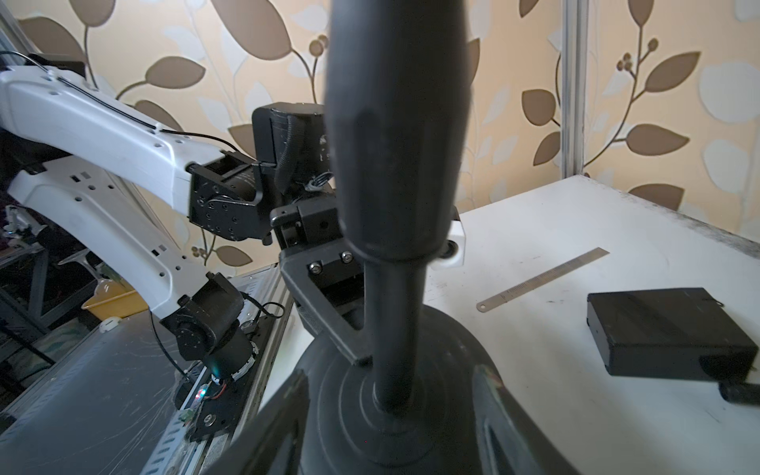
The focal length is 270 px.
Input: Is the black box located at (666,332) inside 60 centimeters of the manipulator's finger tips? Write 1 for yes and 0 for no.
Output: 1
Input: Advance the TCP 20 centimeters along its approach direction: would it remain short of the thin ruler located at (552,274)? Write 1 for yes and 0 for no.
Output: 1
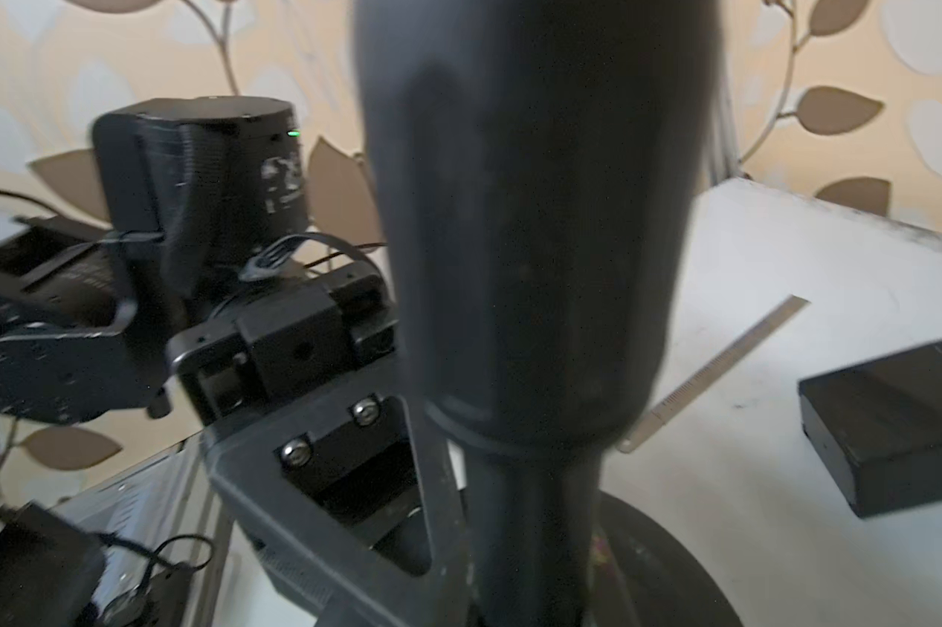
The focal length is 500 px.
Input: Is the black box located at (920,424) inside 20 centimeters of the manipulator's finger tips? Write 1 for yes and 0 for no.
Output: 0
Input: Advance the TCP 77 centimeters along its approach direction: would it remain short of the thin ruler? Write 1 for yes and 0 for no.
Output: 0
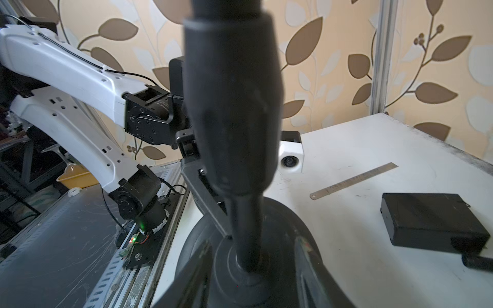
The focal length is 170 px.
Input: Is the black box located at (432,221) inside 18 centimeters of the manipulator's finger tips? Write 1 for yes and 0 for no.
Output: 0
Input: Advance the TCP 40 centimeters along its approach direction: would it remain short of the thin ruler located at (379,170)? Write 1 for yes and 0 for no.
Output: 0
